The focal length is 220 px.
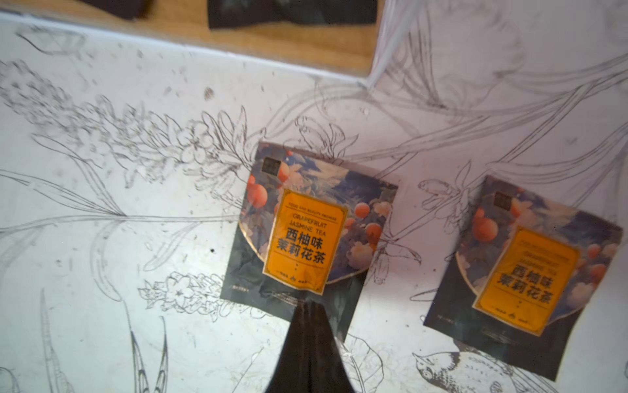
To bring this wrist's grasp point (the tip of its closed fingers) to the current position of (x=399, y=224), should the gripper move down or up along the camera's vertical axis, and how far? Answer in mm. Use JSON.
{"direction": "up", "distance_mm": 34}

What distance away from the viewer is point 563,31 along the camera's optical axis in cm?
11.4

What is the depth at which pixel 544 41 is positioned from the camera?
0.375 ft

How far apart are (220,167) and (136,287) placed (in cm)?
9.0

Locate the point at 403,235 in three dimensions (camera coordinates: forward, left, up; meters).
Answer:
(0.128, -0.055, -0.023)

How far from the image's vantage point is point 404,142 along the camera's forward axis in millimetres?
123

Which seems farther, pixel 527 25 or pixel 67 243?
pixel 67 243

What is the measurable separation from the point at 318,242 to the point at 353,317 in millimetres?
51

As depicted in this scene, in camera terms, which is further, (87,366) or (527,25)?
(87,366)

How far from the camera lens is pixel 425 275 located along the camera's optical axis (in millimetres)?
130

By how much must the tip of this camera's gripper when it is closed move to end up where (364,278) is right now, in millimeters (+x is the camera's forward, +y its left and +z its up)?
(32, -32, 4)

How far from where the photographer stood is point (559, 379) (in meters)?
0.133

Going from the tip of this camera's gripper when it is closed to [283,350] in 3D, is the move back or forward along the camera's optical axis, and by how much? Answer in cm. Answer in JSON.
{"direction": "back", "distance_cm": 2.5}

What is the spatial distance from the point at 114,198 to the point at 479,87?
21.7 centimetres

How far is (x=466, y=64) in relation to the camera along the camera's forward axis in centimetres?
11.7

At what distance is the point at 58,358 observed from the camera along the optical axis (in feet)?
0.478

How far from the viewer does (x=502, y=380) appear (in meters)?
0.135

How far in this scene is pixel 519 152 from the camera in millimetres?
121

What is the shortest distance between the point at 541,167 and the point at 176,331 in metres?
0.234

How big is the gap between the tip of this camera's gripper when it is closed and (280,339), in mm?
59

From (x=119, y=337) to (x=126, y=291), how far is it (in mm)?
30

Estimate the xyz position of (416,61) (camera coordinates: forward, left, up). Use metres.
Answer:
(0.118, -0.058, 0.065)

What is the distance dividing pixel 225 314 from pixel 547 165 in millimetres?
202

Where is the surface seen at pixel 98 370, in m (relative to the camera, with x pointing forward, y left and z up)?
(0.146, 0.138, -0.109)

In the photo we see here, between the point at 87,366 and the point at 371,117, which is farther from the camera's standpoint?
the point at 87,366
